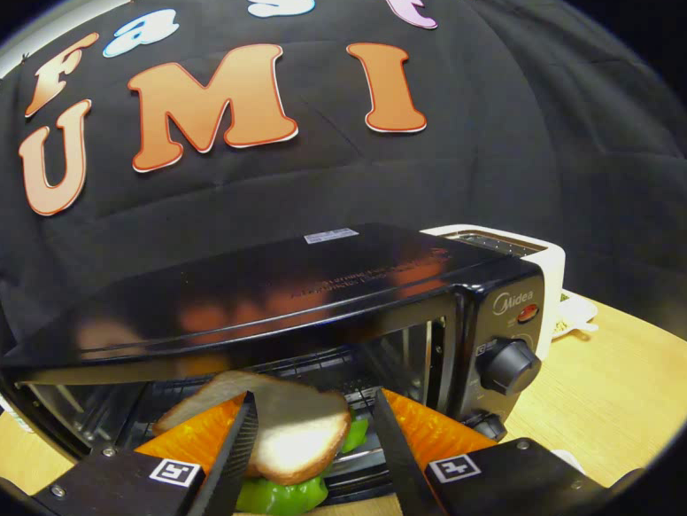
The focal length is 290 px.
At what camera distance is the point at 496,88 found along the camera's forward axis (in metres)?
0.59

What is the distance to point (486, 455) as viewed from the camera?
0.06 m

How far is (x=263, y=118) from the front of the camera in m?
0.47

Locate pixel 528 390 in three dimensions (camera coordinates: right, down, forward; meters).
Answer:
(0.184, 0.141, 0.211)

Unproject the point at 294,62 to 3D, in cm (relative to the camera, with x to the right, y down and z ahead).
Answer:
(-8.7, -47.2, 46.6)

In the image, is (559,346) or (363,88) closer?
(559,346)

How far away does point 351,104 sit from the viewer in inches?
20.23

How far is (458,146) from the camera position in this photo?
0.59m

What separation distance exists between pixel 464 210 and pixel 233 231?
49.8cm

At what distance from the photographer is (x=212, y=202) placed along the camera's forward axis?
0.48m

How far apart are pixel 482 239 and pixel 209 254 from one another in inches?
17.59

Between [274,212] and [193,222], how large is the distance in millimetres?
153

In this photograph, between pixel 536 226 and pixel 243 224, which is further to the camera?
pixel 536 226

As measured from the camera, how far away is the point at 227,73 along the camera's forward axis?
0.43m

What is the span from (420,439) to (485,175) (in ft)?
2.28

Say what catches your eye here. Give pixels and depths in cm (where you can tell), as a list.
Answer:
- toaster oven (290,301)
- sandwich (281,442): 13.7 cm

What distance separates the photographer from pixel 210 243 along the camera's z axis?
0.49 metres

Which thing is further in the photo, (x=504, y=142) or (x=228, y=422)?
(x=504, y=142)
